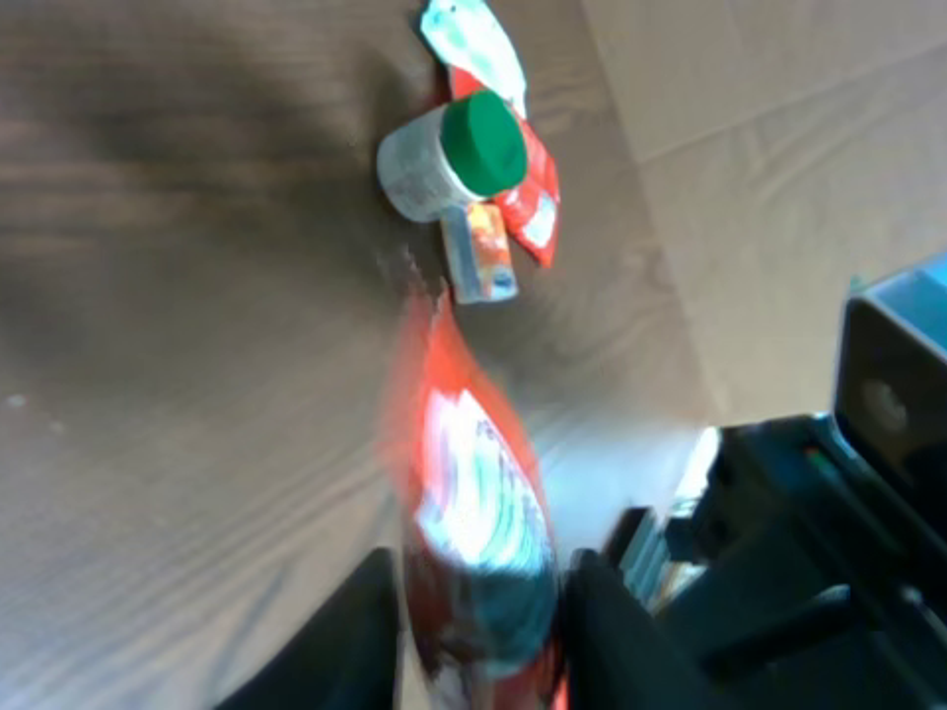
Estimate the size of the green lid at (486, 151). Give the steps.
Real size ≈ 6.0 cm
Opposite edges: (465, 99), (502, 190)
Size in the image = √((502 - 465)² + (190 - 99)²) = 98 px
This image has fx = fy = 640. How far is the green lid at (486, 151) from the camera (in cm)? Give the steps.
Depth = focal length · real size / size in the image = 640 · 6.0 / 98 = 39.2 cm
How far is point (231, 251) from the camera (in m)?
0.34
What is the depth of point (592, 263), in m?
0.71
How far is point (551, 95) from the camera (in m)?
0.71
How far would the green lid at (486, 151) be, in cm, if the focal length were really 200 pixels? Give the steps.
Depth = focal length · real size / size in the image = 200 · 6.0 / 98 = 12.2 cm
